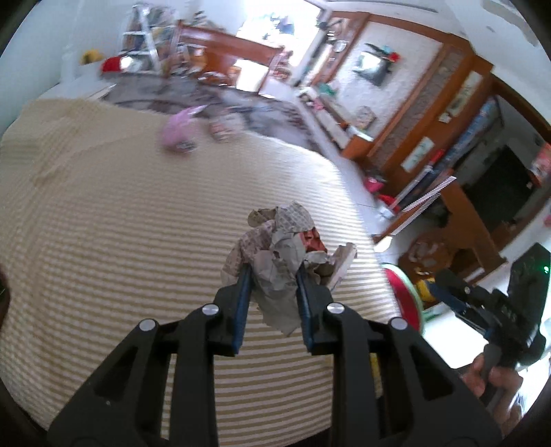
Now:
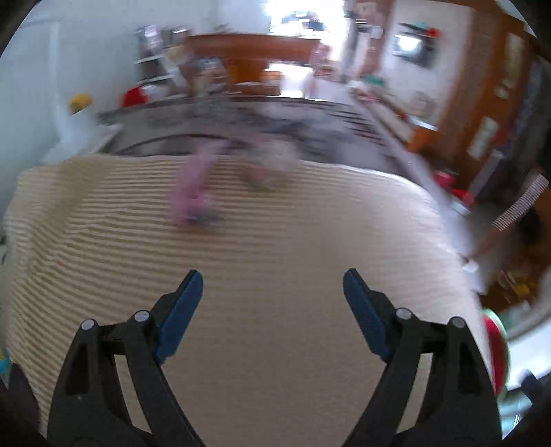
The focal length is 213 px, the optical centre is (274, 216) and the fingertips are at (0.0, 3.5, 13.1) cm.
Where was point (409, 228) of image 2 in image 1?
[317, 181]
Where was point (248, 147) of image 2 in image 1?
[210, 117]
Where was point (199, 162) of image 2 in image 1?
[179, 119]
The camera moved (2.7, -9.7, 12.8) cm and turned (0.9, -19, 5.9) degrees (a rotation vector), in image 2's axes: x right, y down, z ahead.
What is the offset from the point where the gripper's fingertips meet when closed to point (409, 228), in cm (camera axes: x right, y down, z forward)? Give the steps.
Same point in image 1: (317, 181)
Lens distortion: too large to triangulate
Depth ≈ 24.9 cm
Right of the camera ≈ 18.5 cm
Down from the camera ≈ 1.8 cm
From the fingertips = (right, down, depth) - fingertips = (18.5, 1.8, 24.9) - (0.0, 3.5, 13.1) = (18.5, -1.7, 11.8) cm
Would closing now pinch that exact spot? no
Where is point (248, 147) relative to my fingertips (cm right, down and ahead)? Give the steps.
Same point in image 1: (210, 117)
Lens distortion: too large to triangulate
Depth ≈ 33.7 cm
Right of the camera ≈ -4.3 cm
Down from the camera ≈ -11.4 cm
From the fingertips = (right, down, depth) - fingertips = (-4.3, -11.4, 33.7) - (0.0, 3.5, 13.1) = (-4.3, -14.9, 20.6) cm
Would closing now pinch that exact spot? no
